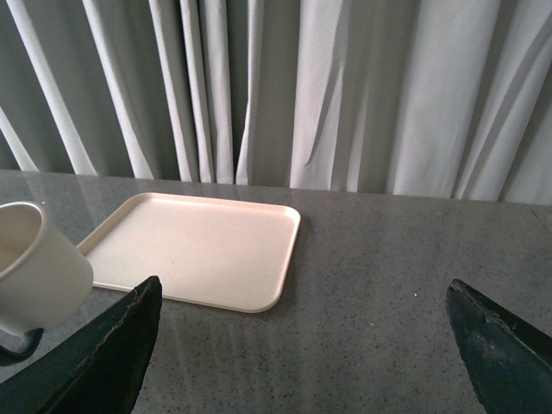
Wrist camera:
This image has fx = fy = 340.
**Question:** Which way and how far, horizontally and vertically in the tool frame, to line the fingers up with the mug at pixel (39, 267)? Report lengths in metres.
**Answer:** Left by 0.171 m, down by 0.081 m.

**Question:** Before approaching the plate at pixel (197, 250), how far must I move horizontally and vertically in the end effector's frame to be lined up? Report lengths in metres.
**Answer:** Left by 0.123 m, down by 0.228 m.

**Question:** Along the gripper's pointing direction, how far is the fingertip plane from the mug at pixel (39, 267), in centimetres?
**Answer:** 10.6 cm.

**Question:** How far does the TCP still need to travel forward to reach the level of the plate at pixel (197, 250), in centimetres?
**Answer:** 32.5 cm.

